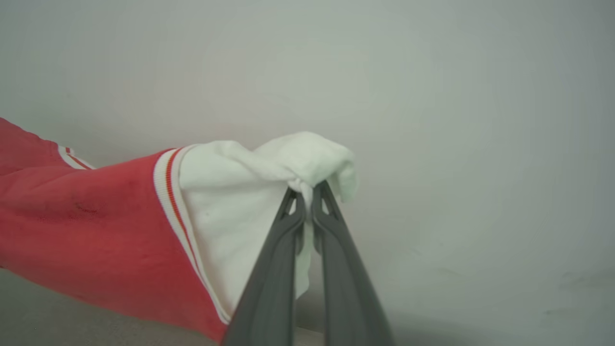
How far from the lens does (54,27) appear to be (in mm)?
231

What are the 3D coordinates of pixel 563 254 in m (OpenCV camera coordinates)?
(0.346, 0.114, 0.293)

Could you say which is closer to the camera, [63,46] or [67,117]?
[63,46]

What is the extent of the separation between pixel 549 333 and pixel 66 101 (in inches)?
34.18

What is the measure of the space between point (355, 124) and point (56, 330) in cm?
45.9

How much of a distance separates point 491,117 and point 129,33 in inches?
14.19

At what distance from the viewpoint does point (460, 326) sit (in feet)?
1.41

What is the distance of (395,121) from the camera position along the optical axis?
233mm

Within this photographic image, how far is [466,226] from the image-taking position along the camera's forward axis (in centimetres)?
29.2

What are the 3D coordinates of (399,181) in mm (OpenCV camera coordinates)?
(109, 14, 271)

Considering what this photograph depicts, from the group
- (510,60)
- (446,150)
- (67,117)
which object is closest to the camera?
(510,60)

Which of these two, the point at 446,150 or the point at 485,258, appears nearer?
the point at 446,150

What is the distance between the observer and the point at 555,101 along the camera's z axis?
19.8 cm

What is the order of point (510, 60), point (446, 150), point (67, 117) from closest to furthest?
point (510, 60), point (446, 150), point (67, 117)

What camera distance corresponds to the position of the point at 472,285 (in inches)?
14.04

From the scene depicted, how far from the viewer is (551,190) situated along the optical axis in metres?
0.24

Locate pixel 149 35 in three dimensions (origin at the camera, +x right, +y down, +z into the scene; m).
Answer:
(-0.153, -0.132, 0.223)

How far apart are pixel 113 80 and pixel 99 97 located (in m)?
0.04

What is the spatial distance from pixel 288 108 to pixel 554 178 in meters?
0.29

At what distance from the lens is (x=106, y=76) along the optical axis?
0.26m

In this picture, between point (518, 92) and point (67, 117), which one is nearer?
point (518, 92)

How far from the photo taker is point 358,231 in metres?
0.33

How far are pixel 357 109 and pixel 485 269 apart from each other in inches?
12.25
